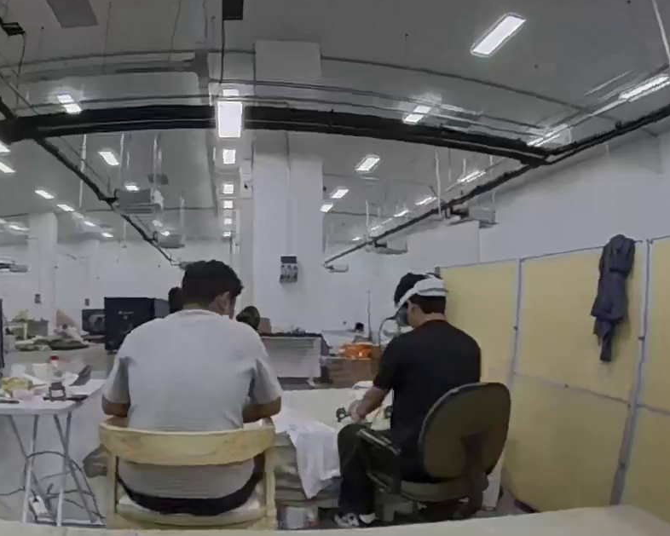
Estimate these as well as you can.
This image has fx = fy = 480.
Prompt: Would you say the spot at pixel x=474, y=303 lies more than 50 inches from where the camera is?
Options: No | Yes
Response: Yes

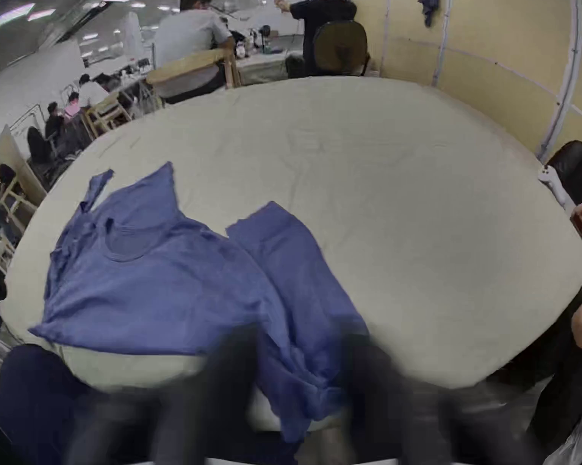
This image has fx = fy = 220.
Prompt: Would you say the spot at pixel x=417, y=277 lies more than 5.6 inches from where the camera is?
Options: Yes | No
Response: Yes

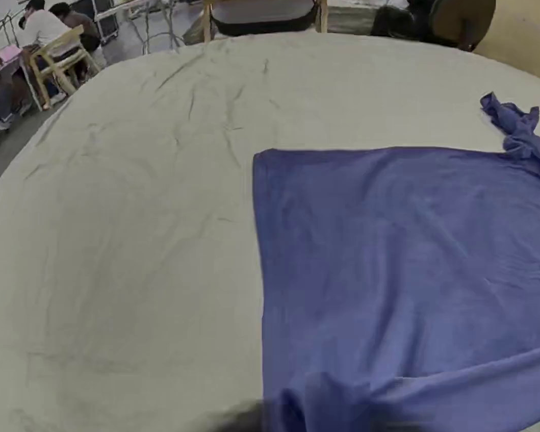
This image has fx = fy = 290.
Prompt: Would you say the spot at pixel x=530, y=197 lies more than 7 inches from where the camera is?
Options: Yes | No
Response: Yes

